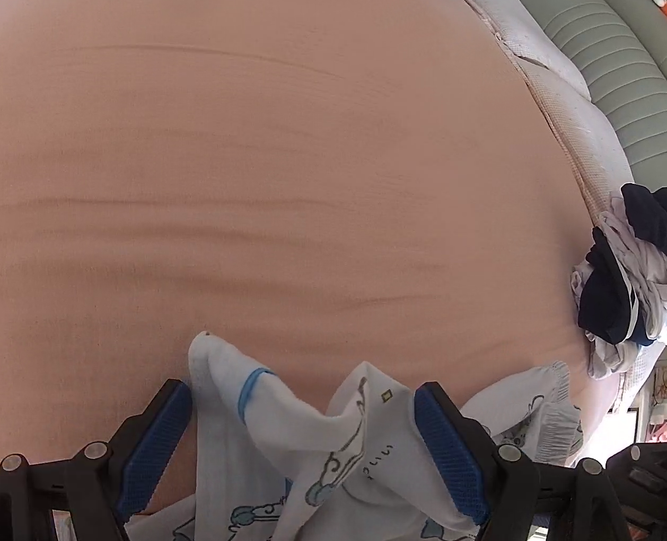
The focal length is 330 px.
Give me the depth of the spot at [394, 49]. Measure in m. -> 0.254 metres
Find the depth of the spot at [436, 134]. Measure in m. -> 0.238 metres
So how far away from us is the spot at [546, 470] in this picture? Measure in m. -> 0.061 metres
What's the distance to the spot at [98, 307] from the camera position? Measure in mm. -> 103 millimetres
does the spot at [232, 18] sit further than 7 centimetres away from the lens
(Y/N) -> Y
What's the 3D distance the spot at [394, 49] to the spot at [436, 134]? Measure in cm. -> 10.3 centimetres
